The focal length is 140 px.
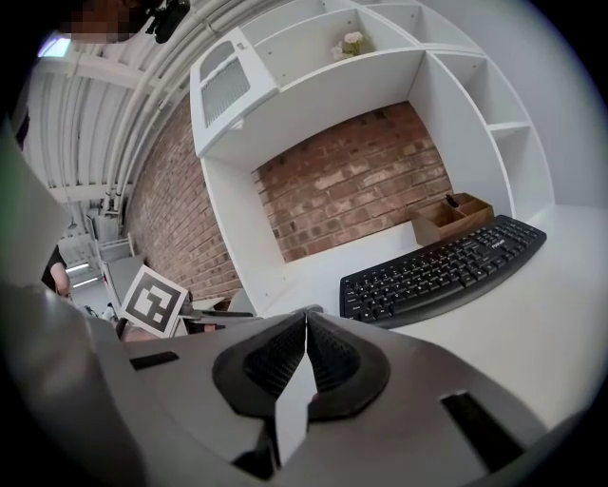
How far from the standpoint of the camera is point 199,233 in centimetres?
84.0

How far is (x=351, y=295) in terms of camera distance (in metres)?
0.250

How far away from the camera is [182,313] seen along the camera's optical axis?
124 millimetres

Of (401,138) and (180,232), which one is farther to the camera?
(180,232)

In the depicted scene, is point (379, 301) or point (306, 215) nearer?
point (379, 301)

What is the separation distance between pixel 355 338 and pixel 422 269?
234 millimetres

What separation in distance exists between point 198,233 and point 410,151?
4.109 ft

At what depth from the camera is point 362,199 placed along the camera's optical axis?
52.4 centimetres

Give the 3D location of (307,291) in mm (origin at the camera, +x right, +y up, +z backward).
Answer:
(6, -151, -424)

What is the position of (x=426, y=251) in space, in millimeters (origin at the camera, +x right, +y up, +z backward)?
(248, -19, -244)

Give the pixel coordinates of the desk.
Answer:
[532,315]

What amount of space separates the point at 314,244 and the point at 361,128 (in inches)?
20.61

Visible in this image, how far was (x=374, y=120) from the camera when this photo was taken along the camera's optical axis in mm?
442

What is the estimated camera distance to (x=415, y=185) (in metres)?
0.451

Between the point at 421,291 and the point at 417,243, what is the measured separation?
316mm

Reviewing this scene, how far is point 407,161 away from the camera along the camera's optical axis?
1.450 feet

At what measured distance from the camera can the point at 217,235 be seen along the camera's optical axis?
78.6 centimetres

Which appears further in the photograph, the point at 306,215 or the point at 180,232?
the point at 180,232
